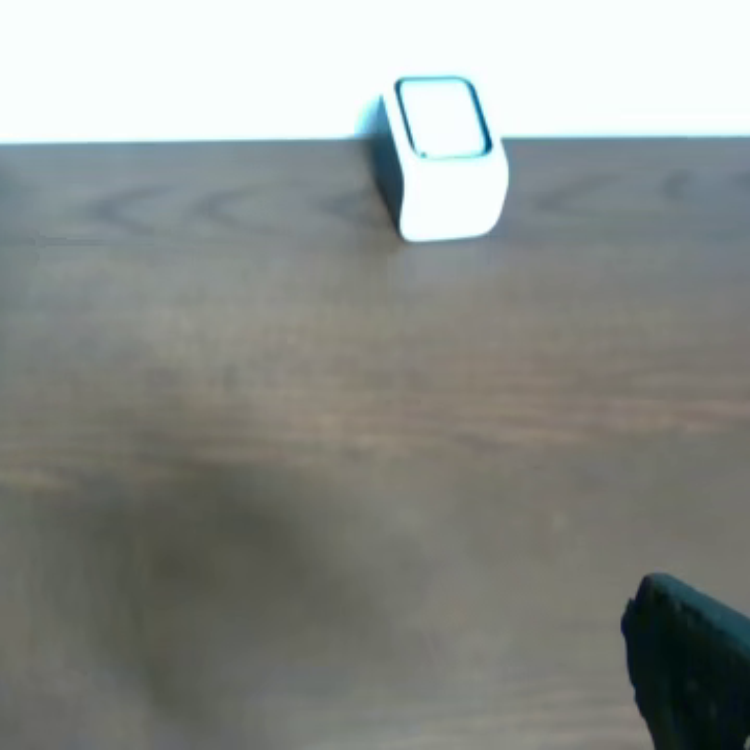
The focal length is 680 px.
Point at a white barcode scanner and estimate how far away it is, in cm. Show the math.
Position in the image: (438, 153)
Opposite edges: (436, 78), (444, 238)
Size in the image = √((444 − 436)² + (238 − 78)²) = 160 px
Physical size ≈ 13.1 cm
Distance from the camera = focal length × physical size ÷ size in the image = 680 × 13.1 ÷ 160 = 55.7 cm
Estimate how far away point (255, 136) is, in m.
0.64
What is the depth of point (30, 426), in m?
0.43
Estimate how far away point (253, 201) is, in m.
0.58
